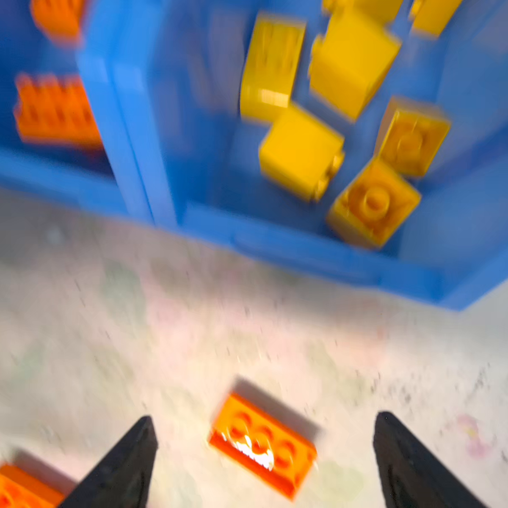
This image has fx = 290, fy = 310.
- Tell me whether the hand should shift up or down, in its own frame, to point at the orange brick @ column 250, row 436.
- down
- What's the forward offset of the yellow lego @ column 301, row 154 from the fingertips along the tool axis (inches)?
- 4.5 in
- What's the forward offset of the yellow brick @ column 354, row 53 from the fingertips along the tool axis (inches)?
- 5.6 in
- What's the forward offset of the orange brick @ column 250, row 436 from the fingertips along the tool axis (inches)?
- 2.1 in
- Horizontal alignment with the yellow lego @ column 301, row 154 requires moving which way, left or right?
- right
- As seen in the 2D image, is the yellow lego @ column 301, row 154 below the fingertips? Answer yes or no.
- no
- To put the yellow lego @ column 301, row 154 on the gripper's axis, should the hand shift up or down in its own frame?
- up
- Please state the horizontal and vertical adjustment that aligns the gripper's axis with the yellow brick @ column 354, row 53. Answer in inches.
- right by 2.2 in; up by 4.5 in
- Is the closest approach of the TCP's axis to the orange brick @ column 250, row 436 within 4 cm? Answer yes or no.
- no
